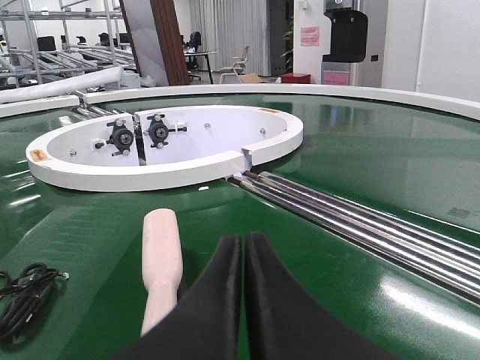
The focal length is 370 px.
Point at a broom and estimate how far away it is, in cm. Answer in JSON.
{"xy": [161, 255], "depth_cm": 35.6}
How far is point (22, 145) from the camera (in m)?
0.96
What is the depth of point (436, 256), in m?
0.43
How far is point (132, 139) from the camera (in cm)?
107.8
